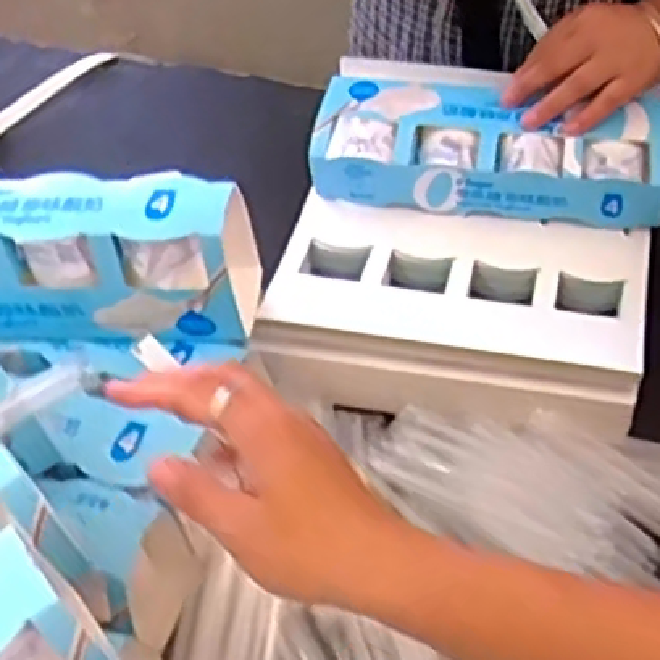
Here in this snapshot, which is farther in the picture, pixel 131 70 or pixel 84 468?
pixel 131 70

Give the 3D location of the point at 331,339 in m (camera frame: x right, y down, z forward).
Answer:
(0.002, 0.006, 0.639)

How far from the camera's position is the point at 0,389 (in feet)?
1.69

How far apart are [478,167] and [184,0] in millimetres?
706

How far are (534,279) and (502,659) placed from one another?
350mm

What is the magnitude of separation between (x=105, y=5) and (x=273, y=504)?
1067mm

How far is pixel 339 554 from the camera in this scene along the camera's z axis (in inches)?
15.74

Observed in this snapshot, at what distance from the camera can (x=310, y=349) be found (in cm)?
64.1

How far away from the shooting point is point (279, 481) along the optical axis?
409mm

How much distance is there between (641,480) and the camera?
59.8 cm

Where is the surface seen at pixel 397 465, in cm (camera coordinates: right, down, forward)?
(4.5, 8.8, 62.3)

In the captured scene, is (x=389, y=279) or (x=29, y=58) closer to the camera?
(x=389, y=279)

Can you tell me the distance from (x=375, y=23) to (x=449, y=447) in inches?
16.24

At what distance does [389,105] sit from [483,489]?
302 millimetres

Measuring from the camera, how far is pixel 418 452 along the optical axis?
62.0 cm

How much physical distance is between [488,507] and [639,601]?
21.2 centimetres

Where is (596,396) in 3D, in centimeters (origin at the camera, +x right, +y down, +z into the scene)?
(17.3, 4.3, 60.3)

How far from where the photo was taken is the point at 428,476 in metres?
0.61

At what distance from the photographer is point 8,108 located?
904mm

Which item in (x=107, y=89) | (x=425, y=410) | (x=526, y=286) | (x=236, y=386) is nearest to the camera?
(x=236, y=386)

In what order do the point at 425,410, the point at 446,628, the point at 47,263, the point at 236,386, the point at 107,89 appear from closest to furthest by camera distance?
1. the point at 446,628
2. the point at 236,386
3. the point at 47,263
4. the point at 425,410
5. the point at 107,89

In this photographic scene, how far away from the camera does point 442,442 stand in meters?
0.62

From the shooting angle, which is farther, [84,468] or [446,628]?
[84,468]
